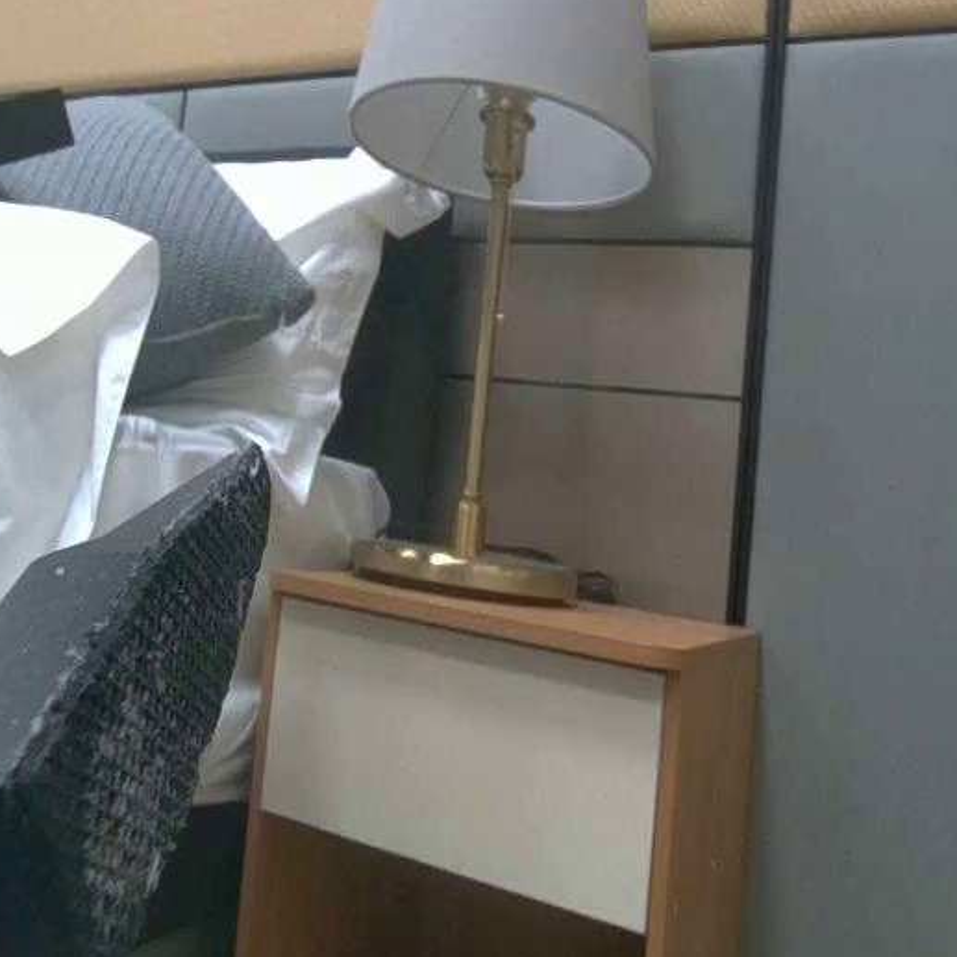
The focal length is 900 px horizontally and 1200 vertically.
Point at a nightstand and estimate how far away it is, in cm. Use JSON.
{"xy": [489, 819], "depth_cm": 69.9}
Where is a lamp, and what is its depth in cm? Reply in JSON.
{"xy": [502, 24], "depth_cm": 82.9}
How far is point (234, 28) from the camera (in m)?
1.305
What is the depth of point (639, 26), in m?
0.889
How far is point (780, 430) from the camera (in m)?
0.945
